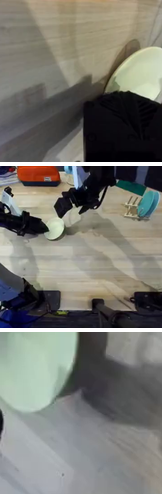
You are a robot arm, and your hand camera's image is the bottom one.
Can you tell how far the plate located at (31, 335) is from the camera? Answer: 291 mm
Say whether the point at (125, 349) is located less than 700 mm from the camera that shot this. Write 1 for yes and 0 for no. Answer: 1
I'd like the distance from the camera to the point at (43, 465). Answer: 351 mm
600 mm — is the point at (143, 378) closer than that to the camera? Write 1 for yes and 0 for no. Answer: 1
